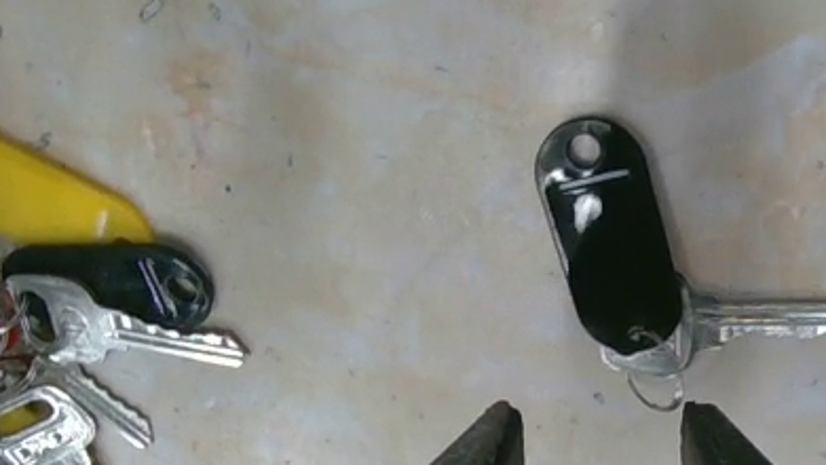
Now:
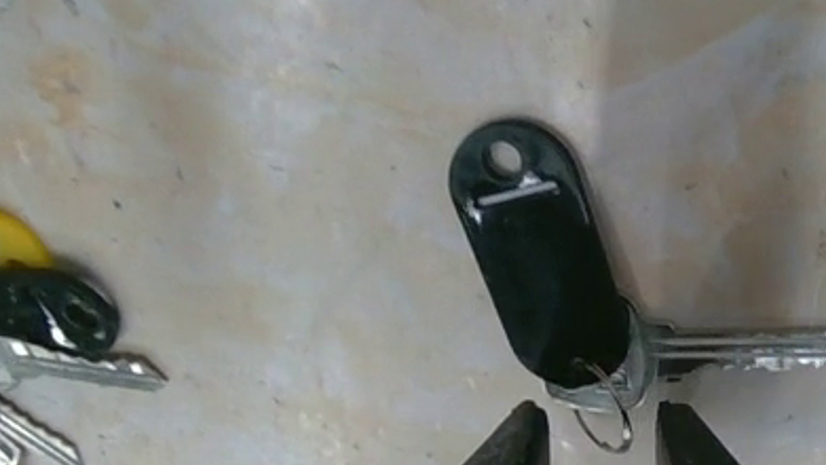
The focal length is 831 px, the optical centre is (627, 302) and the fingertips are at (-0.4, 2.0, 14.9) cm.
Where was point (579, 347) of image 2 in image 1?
[638, 317]
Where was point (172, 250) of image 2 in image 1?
[273, 230]
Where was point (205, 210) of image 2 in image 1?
[309, 194]
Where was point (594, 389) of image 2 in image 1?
[647, 355]
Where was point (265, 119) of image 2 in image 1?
[374, 113]
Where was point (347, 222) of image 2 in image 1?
[437, 206]
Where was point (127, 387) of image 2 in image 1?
[208, 362]
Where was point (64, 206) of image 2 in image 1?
[178, 189]
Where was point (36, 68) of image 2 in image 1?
[174, 66]
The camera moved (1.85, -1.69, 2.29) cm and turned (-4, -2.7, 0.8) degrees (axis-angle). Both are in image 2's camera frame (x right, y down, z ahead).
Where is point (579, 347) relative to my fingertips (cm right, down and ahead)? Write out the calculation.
Same point in image 1: (638, 317)
Lens distortion: small
Corrected for the turn = (638, 317) rotated by (4, 2.7, -0.8) degrees = (677, 258)
Parallax in x = 677 - 579 = 98 px
Pixels from centre = 677 - 627 = 50 px
Depth = (focal length × move right - pixels from centre × move ahead) / parallax = (831 × 1.85 - 50 × 2.29) / 98 = (1537.35 - 114.5) / 98 = 1422.85 / 98 = 14.5 cm
Right of the camera = (x - centre x) × depth / focal length = (579 - 627) × 14.5 / 831 = -0.8 cm
Down from the camera = (y - centre y) × depth / focal length = (347 - 302) × 14.5 / 831 = 0.8 cm
From the fingertips = (right, down, depth) - fingertips = (-0.8, 0.8, 14.5) - (-0.4, 2.0, 14.9) = (-0.4, -1.2, -0.4) cm
Would closing now pinch that exact spot? maybe
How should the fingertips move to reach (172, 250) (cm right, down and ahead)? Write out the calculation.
Same point in image 1: (273, 230)
Lens distortion: small
Corrected for the turn = (273, 230) rotated by (4, 2.7, -0.8) degrees = (314, 178)
Parallax in x = 314 - 172 = 142 px
Pixels from centre = 314 - 627 = -313 px
Depth = (focal length × move right - pixels from centre × move ahead) / parallax = (831 × 1.85 - (-313) × 2.29) / 142 = (1537.35 - (-716.77)) / 142 = 2254.12 / 142 = 15.9 cm
Right of the camera = (x - centre x) × depth / focal length = (172 - 627) × 15.9 / 831 = -8.7 cm
Down from the camera = (y - centre y) × depth / focal length = (250 - 302) × 15.9 / 831 = -1.0 cm
From the fingertips = (right, down, depth) - fingertips = (-8.7, -1.0, 15.9) - (-0.4, 2.0, 14.9) = (-8.3, -3.0, 1.0) cm
Would closing now pinch that exact spot? no
